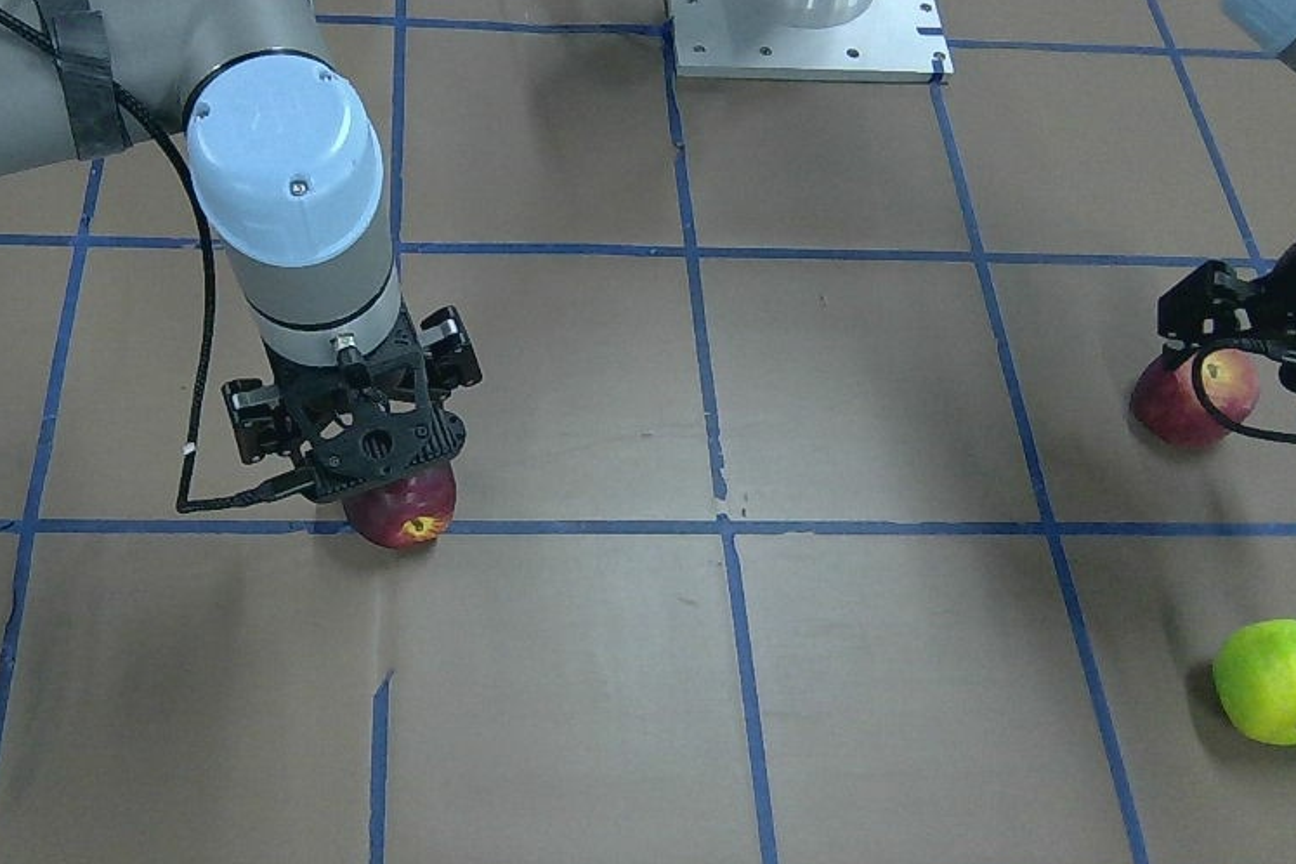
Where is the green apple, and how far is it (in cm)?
(1282, 684), 75.8 cm
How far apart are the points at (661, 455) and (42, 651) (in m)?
0.45
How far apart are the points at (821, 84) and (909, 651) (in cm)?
51.4
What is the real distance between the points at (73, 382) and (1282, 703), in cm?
84.1
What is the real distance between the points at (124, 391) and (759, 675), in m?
0.50
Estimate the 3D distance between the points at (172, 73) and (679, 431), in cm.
49.6
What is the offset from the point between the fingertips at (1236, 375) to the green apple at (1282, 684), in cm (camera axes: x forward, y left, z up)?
-6.9, 1.3, -19.2
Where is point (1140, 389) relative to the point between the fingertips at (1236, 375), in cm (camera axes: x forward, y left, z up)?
9.5, 1.4, -1.3
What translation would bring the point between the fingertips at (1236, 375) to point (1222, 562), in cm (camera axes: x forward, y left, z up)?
4.1, -1.5, -13.5
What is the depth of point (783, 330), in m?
0.95
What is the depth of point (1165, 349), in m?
0.81
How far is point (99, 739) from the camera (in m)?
0.77
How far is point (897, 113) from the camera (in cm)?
107.1
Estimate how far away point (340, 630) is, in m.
0.81
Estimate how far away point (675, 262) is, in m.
0.98
